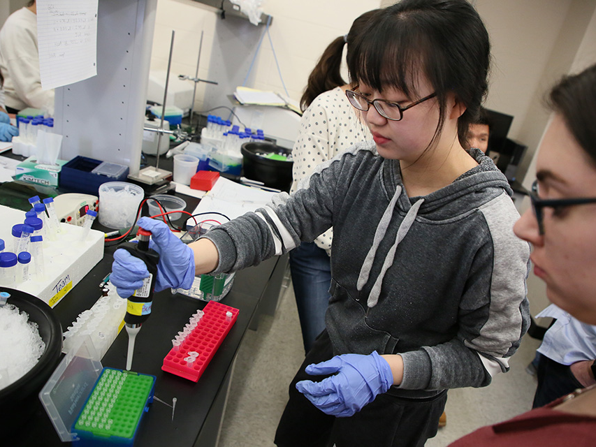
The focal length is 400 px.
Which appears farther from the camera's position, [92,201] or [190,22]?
[190,22]

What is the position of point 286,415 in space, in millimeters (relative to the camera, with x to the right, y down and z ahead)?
(-35, 598, 1232)

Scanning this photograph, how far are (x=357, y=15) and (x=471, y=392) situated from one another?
8.53 ft

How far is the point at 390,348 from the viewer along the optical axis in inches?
37.1

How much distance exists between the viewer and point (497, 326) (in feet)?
2.64

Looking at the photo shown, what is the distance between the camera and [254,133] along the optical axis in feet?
7.87

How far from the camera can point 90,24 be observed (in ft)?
3.95

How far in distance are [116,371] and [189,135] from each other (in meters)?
1.86

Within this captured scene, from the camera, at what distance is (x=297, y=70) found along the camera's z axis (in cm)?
314

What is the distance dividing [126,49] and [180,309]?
1004 millimetres

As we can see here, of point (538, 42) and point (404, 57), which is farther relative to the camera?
point (538, 42)

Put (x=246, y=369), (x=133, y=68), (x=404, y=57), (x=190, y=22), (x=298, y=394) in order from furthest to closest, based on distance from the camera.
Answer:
(x=190, y=22) > (x=246, y=369) > (x=133, y=68) > (x=298, y=394) > (x=404, y=57)

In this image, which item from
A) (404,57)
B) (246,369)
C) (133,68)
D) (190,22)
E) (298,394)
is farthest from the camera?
(190,22)

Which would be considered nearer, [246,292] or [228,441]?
[246,292]

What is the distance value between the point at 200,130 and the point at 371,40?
82.0 inches

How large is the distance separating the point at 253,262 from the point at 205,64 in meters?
2.83

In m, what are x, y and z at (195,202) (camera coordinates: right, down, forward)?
(-0.43, -0.09, 1.66)

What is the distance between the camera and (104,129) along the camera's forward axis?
1587 mm

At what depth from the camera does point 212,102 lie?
308 centimetres

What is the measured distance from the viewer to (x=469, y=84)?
79 cm

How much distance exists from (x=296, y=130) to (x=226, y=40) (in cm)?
111

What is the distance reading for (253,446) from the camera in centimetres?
167

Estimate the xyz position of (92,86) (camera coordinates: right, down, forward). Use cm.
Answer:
(-79, -52, 152)
